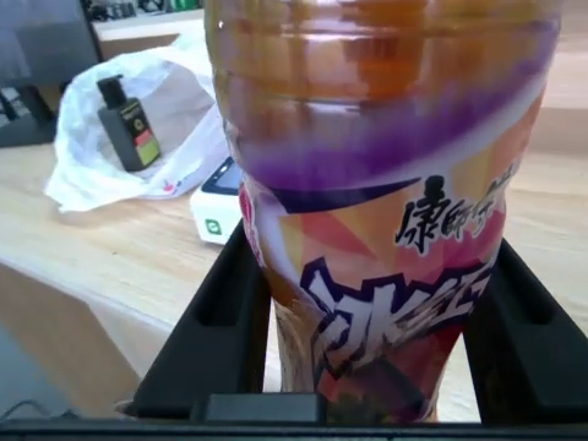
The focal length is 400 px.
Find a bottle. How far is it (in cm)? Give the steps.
Location: (121, 114)
Opposite edges: (106, 132), (143, 114)
Span in pixels = sqrt((143 - 106)^2 + (132 - 114)^2) = 41 px
Physical span: about 6.0 cm
Distance = focal length * physical span / span in pixels = 400 * 6.0 / 41 = 58.5 cm
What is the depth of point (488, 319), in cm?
8.7
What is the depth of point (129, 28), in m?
0.708
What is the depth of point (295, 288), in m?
0.083
